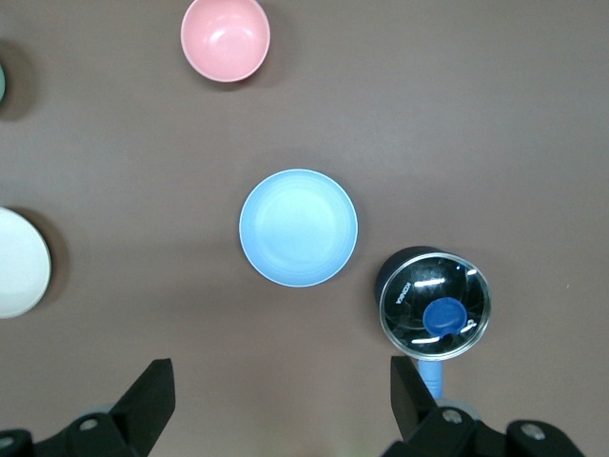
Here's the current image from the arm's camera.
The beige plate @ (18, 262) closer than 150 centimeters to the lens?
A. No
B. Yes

B

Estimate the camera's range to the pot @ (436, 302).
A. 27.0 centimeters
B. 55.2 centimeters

B

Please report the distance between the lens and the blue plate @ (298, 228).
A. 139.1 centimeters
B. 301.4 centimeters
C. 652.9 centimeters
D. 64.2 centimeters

D

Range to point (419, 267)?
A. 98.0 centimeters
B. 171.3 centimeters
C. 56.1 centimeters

C

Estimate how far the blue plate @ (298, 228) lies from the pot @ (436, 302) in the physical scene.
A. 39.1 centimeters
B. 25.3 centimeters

B

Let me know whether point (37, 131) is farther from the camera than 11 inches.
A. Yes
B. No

A

